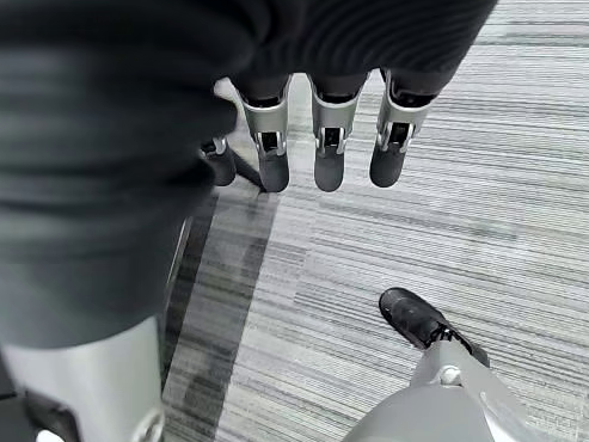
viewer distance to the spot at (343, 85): 11.5 centimetres.
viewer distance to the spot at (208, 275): 74.9 centimetres.
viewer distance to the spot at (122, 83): 5.0 centimetres.
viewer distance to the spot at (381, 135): 15.9 centimetres.
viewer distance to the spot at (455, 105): 65.7 centimetres.
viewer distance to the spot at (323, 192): 70.7 centimetres.
